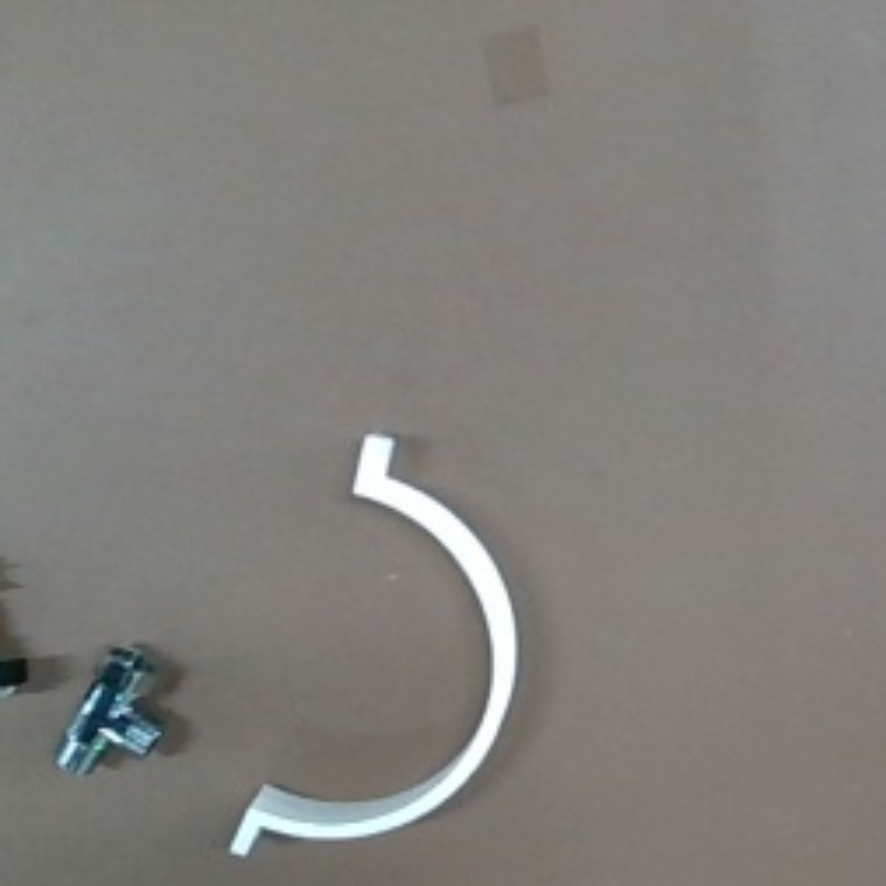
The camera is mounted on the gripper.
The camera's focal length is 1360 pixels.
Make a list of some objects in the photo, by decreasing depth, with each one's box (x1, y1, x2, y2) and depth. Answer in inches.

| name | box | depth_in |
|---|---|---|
| white curved plastic part | [231, 434, 518, 858] | 23.6 |
| chrome metal fitting | [56, 644, 165, 777] | 23.3 |

